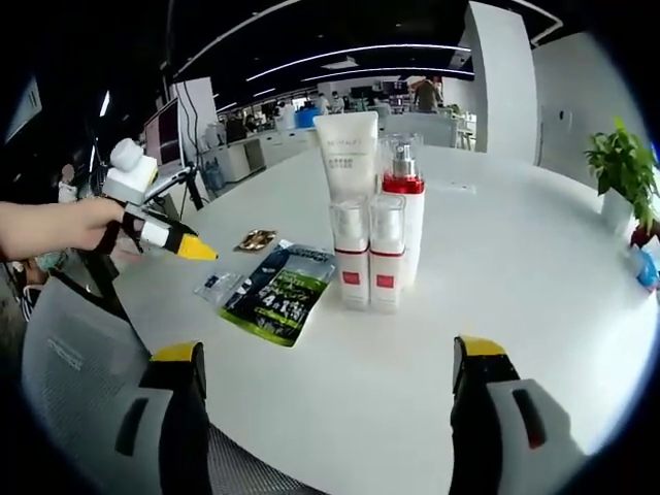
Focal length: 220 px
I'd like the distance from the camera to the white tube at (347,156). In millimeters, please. 182 mm
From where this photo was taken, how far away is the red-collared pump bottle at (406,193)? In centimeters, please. 16.9 cm
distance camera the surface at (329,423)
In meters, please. 0.130 m
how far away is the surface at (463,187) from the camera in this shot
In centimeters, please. 45.1 cm
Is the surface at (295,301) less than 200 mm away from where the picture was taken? no
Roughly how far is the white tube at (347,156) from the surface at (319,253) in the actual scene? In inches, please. 6.4 in
